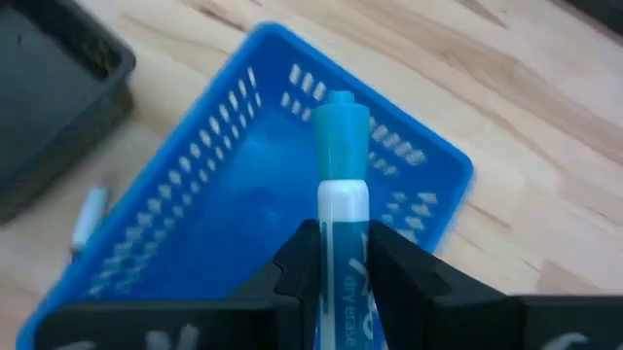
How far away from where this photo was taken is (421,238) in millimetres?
141

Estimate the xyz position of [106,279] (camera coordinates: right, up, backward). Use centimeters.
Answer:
(-8.2, -4.1, -12.5)

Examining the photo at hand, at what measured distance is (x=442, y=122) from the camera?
207 millimetres

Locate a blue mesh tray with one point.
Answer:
[224,194]

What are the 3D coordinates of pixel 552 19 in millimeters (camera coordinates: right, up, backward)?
(178, 117, -232)

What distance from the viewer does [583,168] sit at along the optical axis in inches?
8.70

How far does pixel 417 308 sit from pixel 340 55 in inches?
6.76

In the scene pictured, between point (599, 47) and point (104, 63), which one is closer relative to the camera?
point (104, 63)

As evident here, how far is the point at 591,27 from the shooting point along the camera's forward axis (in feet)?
0.776

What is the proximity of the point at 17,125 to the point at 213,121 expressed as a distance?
118mm

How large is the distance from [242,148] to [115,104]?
0.064 meters

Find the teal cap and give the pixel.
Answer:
[341,131]

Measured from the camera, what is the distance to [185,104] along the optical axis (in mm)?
181

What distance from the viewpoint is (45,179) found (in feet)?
0.503

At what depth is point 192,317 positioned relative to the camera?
36 millimetres

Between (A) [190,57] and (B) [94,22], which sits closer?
(B) [94,22]

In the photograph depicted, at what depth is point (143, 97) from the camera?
178mm

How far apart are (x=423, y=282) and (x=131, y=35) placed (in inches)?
7.92

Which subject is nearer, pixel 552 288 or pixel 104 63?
pixel 104 63
